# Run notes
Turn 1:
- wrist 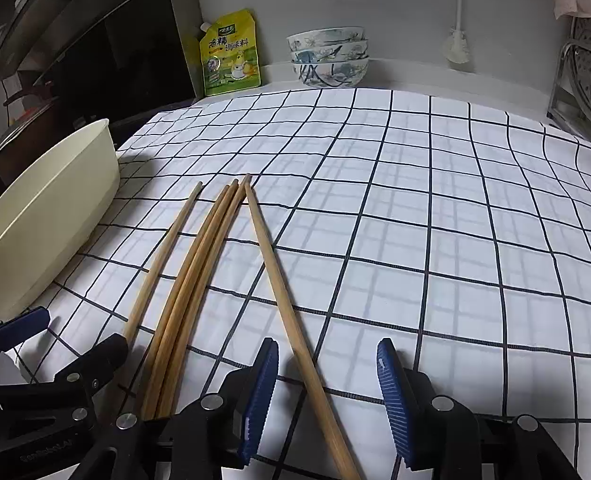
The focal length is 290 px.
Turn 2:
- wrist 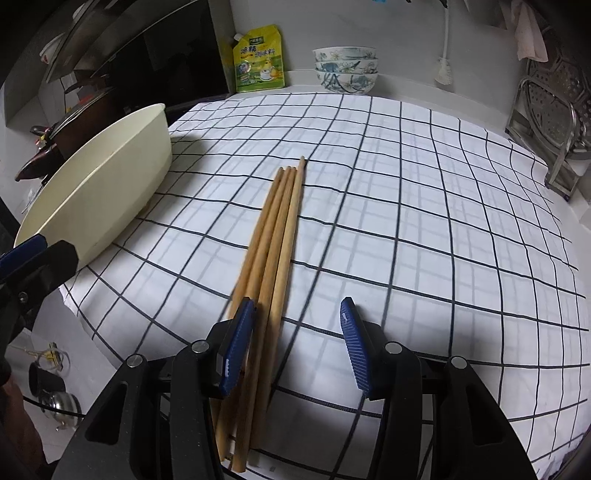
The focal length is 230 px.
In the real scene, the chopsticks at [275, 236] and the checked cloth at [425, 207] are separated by 12.9 centimeters, point to point.
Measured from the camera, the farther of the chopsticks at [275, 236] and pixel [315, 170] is pixel [315, 170].
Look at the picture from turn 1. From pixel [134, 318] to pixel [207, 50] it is 55.8 centimeters.
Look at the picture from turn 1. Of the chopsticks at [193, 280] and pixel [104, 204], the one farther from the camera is pixel [104, 204].
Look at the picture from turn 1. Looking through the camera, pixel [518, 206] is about 18.1 centimeters away.
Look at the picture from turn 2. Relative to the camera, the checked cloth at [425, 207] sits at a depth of 17.1 centimeters.
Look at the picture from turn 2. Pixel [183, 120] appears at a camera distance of 35.5 centimeters.
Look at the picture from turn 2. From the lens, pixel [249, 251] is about 15.6 centimeters away.
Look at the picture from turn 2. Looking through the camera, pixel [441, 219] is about 16.3 centimeters away.
